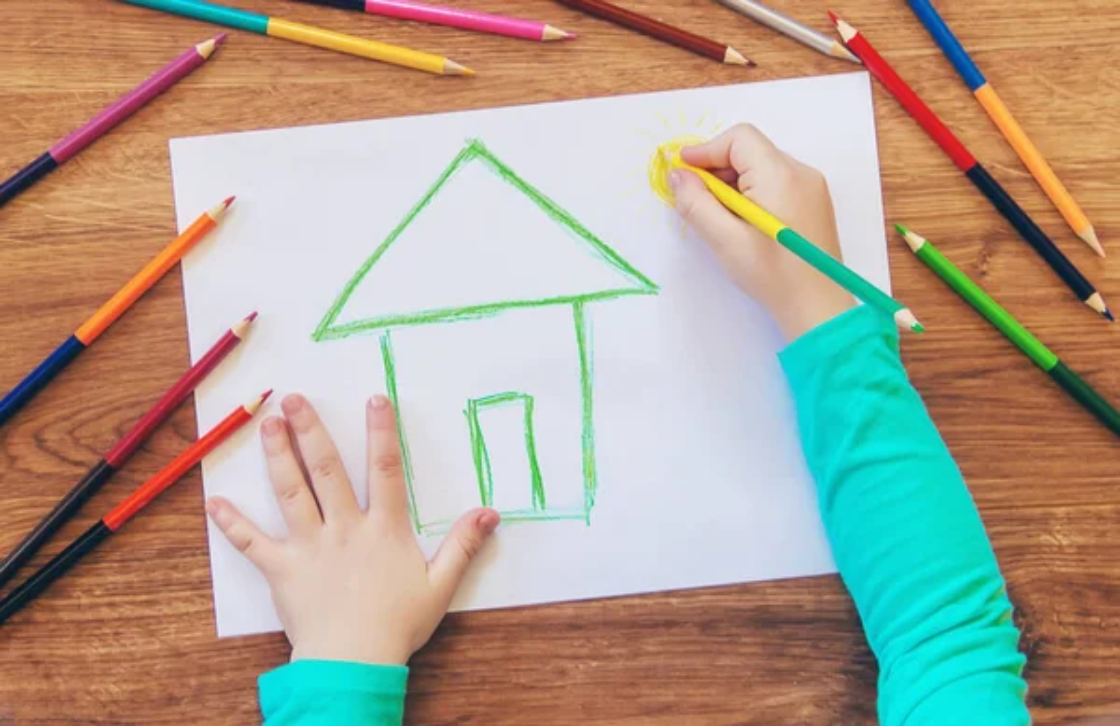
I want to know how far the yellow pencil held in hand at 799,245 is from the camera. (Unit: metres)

0.595

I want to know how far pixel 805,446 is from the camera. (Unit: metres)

0.631

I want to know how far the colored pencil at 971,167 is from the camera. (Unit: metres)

0.641

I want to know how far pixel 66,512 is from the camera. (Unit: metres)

0.627

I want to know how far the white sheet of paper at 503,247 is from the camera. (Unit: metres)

0.639

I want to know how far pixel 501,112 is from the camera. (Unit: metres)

0.640

